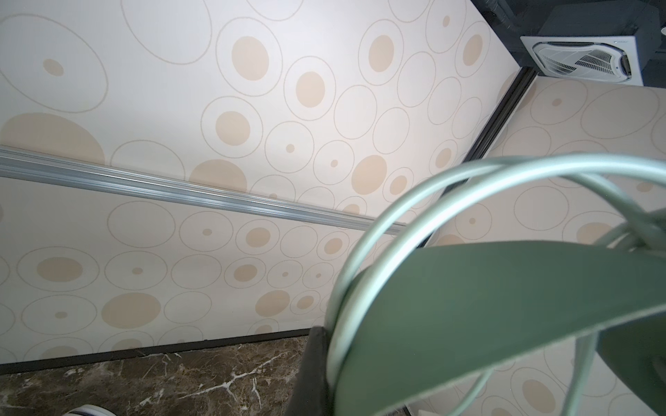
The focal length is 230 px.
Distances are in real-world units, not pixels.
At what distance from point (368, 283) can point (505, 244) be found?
1.99 inches

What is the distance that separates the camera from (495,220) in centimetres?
64.7

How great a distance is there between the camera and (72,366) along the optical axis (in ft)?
1.581

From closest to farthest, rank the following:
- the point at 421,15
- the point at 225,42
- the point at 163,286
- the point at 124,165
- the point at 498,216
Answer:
the point at 225,42, the point at 124,165, the point at 421,15, the point at 163,286, the point at 498,216

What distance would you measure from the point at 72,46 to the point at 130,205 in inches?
8.99

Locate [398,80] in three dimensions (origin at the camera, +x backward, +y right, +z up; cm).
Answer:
(-50.1, 14.7, 25.6)

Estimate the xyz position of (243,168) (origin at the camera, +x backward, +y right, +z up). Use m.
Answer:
(-0.465, -0.172, 0.073)

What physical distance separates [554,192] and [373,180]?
426 millimetres

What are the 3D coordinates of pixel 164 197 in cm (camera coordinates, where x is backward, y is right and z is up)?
(-40.3, -28.6, 1.7)

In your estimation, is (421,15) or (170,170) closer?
(170,170)

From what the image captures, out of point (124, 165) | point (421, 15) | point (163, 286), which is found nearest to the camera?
point (124, 165)

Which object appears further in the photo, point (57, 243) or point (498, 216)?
point (498, 216)

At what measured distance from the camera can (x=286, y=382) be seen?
0.632 metres

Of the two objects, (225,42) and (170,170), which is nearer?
(225,42)

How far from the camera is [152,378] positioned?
0.522m

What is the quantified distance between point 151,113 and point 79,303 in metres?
0.407

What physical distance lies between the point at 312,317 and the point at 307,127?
2.041 ft

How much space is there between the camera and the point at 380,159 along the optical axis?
590 millimetres

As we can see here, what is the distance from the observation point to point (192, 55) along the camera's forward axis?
0.350 m

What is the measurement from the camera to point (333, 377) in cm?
6.8

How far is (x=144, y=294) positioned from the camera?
523mm

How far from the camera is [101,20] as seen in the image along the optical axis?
0.298 meters

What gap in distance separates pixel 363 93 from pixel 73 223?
57.2 cm
